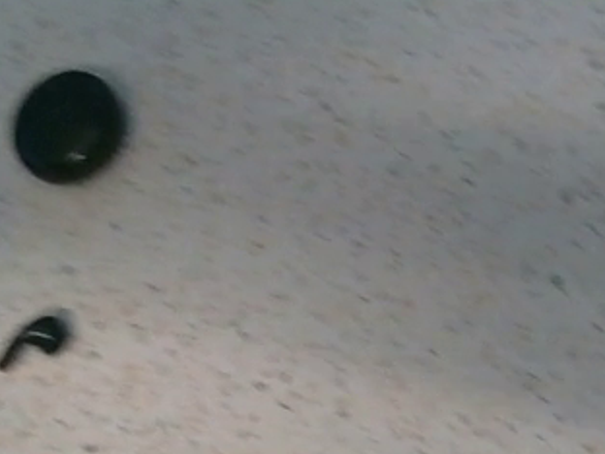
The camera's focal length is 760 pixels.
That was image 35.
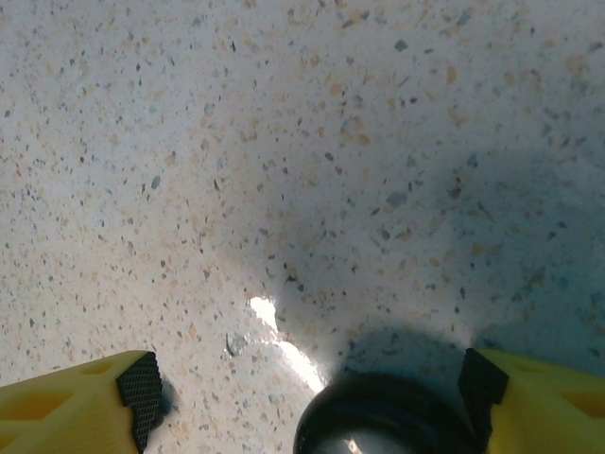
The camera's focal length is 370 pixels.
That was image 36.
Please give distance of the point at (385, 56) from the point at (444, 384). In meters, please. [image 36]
~0.087 meters
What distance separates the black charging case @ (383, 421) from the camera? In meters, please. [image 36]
~0.086 meters
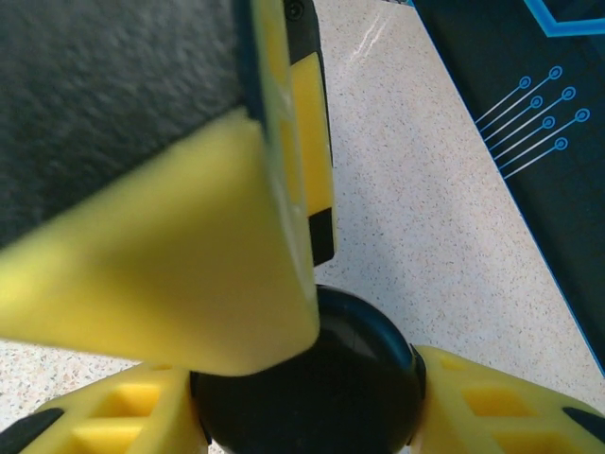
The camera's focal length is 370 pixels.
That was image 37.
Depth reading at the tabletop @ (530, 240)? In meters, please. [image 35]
~0.272 meters
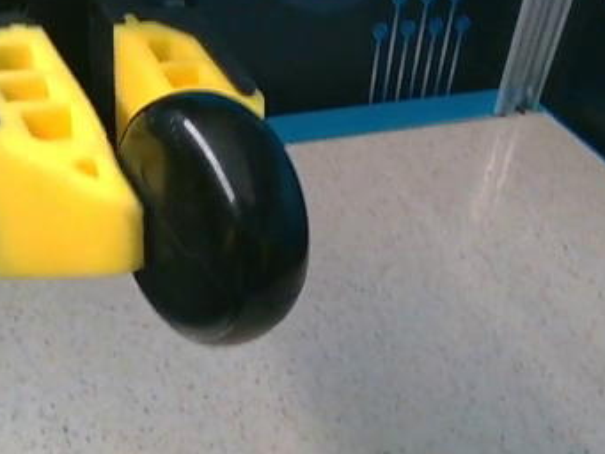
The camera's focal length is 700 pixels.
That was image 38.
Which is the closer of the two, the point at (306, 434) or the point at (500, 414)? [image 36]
the point at (500, 414)
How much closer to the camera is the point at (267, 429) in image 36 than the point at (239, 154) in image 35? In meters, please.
0.190 meters
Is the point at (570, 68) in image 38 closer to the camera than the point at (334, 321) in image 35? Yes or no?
no
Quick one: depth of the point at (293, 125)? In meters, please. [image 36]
~0.108 meters
